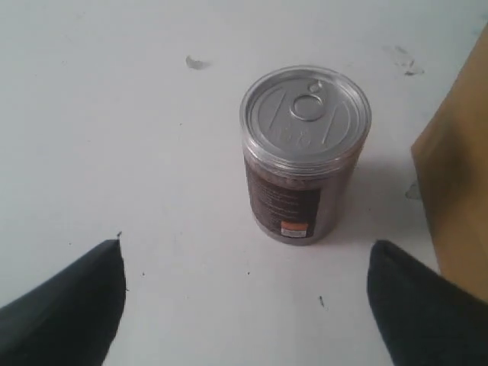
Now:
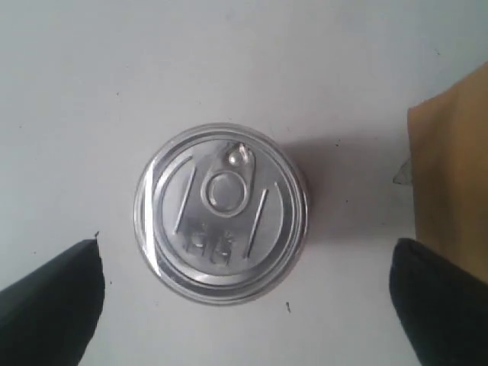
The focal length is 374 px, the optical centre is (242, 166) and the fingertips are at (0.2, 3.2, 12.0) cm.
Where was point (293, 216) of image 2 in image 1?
[357, 122]
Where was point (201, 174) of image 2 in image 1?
[289, 96]
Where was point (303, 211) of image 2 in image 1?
[366, 121]
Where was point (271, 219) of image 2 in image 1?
[340, 122]
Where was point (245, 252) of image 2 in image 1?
[322, 140]
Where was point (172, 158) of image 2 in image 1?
[263, 91]
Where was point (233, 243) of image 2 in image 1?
[312, 136]
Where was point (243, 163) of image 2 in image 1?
[320, 90]
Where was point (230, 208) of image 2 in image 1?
[310, 115]
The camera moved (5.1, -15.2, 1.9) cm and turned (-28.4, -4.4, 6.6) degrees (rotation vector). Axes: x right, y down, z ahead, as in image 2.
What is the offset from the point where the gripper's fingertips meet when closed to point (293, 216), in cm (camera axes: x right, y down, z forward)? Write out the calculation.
In image 1: (357, 122)
Lens distortion: small
Without the rotation = (357, 122) rotated by (28.4, 4.4, -6.6) degrees = (400, -122)
Shift in y = -122 − 216 = -338 px
Pixels from centre = -122 − 166 = -288 px
Depth = (focal length × move down − pixels from centre × move ahead) / shift = (374 × (-15.2) − (-288) × 1.9) / (-338) = (-5684.8 − (-547.2)) / (-338) = -5137.6 / (-338) = 15.2 cm
Right of the camera = (x − centre x) × depth / focal length = (293 − 242) × 15.2 / 374 = 2.1 cm
Down from the camera = (y − centre y) × depth / focal length = (216 − 166) × 15.2 / 374 = 2.0 cm
From the fingertips = (right, down, depth) − fingertips = (2.1, 2.0, 15.2) − (0.2, 3.2, 12.0) = (1.9, -1.2, 3.2) cm
Between the fingers? no
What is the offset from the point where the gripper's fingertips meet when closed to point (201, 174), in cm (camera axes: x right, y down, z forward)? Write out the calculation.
In image 1: (289, 96)
Lens distortion: small
Without the rotation = (289, 96) rotated by (28.4, 4.4, -6.6) degrees = (312, -149)
Shift in y = -149 − 174 = -323 px
Pixels from centre = -149 − 166 = -315 px
Depth = (focal length × move down − pixels from centre × move ahead) / shift = (374 × (-15.2) − (-315) × 1.9) / (-323) = (-5684.8 − (-598.5)) / (-323) = -5086.3 / (-323) = 15.7 cm
Right of the camera = (x − centre x) × depth / focal length = (201 − 242) × 15.7 / 374 = -1.7 cm
Down from the camera = (y − centre y) × depth / focal length = (174 − 166) × 15.7 / 374 = 0.3 cm
From the fingertips = (right, down, depth) − fingertips = (-1.7, 0.3, 15.7) − (0.2, 3.2, 12.0) = (-1.9, -2.9, 3.7) cm
Between the fingers? no
